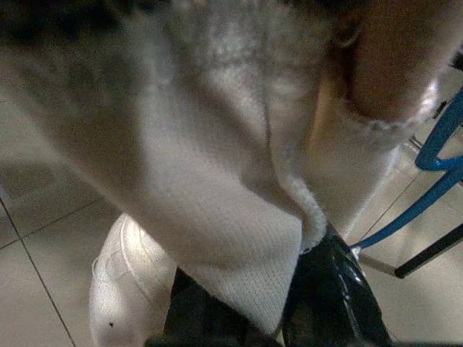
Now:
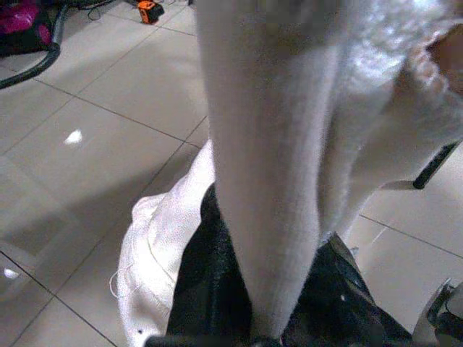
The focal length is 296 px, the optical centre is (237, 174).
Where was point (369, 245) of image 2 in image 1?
hidden
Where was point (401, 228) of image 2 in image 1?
hidden
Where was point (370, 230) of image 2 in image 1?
hidden
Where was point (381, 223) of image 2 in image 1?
hidden
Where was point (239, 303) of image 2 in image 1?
on the gripper
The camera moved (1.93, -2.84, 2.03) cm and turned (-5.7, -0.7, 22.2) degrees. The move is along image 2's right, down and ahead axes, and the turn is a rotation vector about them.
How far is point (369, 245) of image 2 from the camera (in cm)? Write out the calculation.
Same point in image 1: hidden, so can't triangulate
Depth by eye ≈ 80.8 cm
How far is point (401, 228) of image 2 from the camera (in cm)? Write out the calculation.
Same point in image 1: hidden, so can't triangulate
Depth by eye ≈ 82.3 cm
